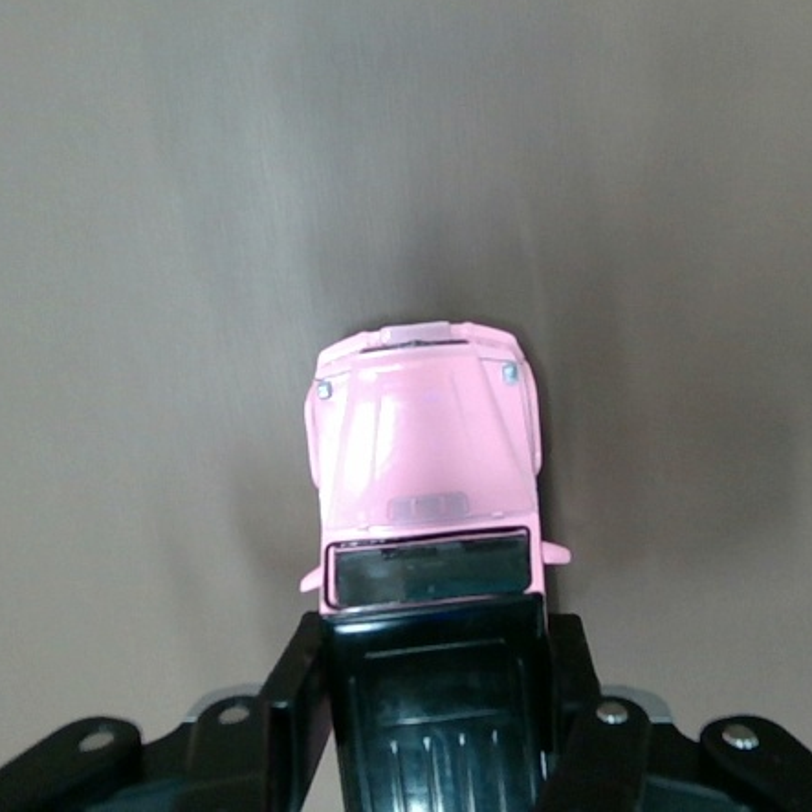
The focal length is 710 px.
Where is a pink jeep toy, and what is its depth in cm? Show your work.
Pixel: (420, 409)
Edges: (411, 324), (438, 600)
Size in pixels = √((438 − 411)² + (600 − 324)²) = 277 px
Real size ≈ 5.9 cm
Distance = focal length × real size ÷ size in pixels = 710 × 5.9 ÷ 277 = 15.1 cm
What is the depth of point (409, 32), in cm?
16.1
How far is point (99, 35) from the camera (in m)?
0.16
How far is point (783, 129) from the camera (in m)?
0.17
